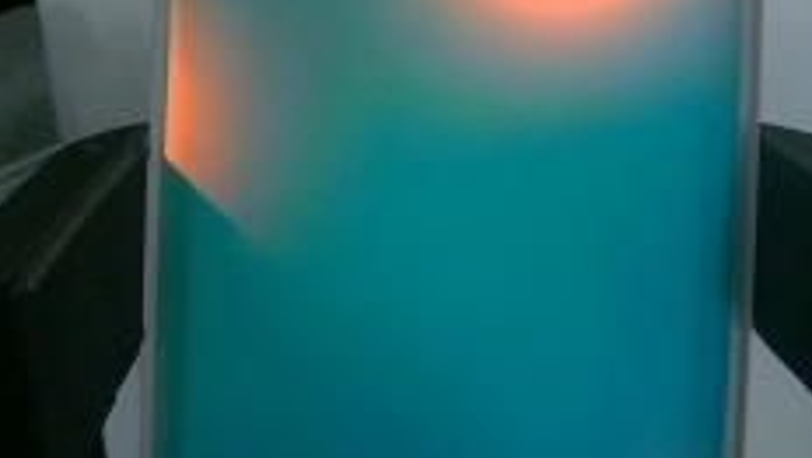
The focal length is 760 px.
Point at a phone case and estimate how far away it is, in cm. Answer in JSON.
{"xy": [456, 124], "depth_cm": 8.3}
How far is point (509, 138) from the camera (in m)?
0.083
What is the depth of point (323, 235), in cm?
8.2
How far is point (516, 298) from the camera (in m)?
0.081
